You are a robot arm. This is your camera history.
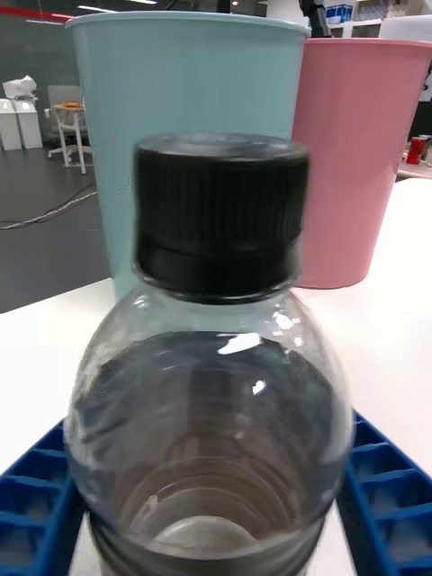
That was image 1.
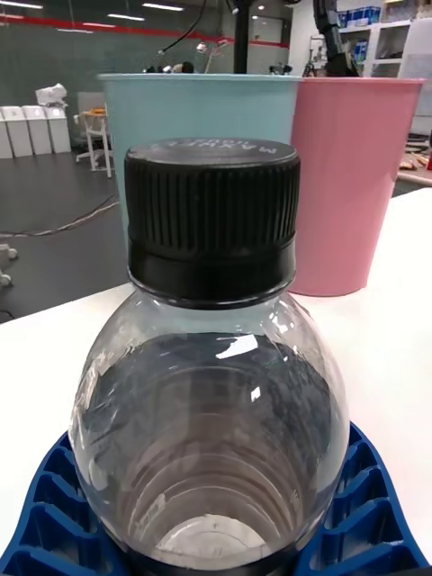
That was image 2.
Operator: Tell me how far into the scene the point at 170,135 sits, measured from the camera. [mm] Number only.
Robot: 241
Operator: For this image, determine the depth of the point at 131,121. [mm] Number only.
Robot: 248
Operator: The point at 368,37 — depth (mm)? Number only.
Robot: 5976
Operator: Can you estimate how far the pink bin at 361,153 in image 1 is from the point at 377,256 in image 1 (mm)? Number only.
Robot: 192
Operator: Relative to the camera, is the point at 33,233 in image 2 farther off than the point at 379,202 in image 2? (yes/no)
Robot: yes
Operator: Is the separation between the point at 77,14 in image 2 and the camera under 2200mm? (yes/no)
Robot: no
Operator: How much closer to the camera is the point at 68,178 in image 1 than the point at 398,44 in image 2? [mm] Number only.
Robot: 1666
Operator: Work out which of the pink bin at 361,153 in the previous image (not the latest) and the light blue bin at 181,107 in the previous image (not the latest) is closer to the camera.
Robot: light blue bin
